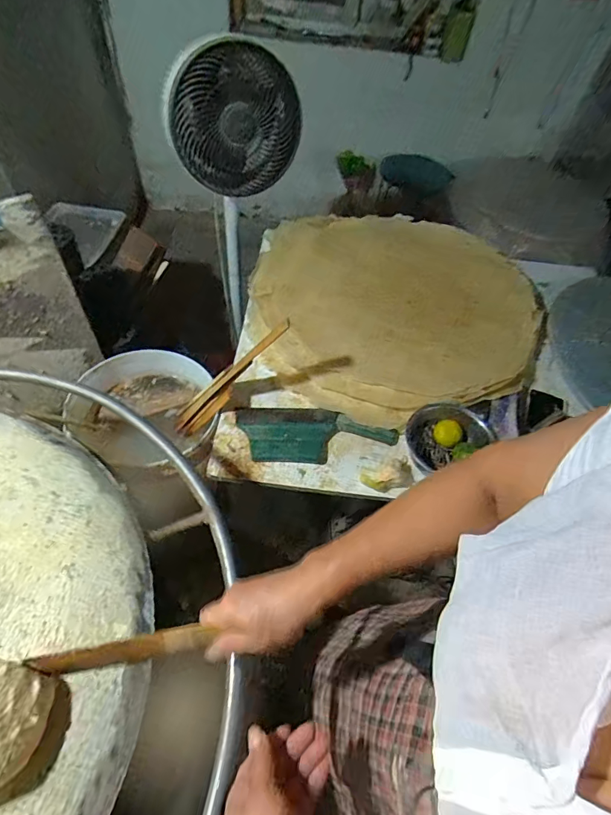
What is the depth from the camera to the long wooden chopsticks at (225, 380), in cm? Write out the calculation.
Edge pixels: (287, 320), (182, 433)
Actual size across the view ≈ 29.1 cm
Size in the image = √((287 − 182)² + (433 − 320)²) = 154 px
Focal length ≈ 440 px
Distance = focal length × actual size / size in the image = 440 × 29.1 / 154 = 83.1 cm
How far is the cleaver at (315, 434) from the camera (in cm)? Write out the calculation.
Edge pixels: (246, 436), (399, 436)
Actual size across the view ≈ 29.2 cm
Size in the image = 399 − 246 = 153 px
Distance = focal length × actual size / size in the image = 440 × 29.2 / 153 = 84.0 cm
